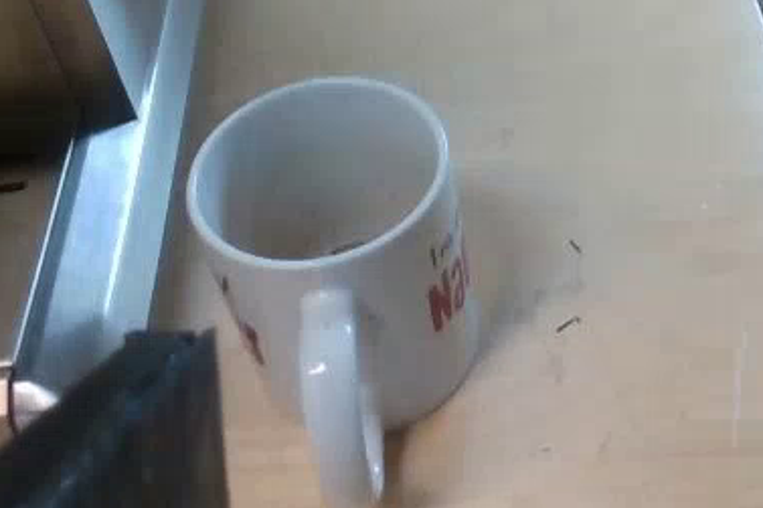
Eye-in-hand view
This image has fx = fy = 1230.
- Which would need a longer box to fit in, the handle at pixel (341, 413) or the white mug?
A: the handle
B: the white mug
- B
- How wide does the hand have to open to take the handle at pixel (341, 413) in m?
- 0.020m
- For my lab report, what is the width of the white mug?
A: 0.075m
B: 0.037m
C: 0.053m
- A
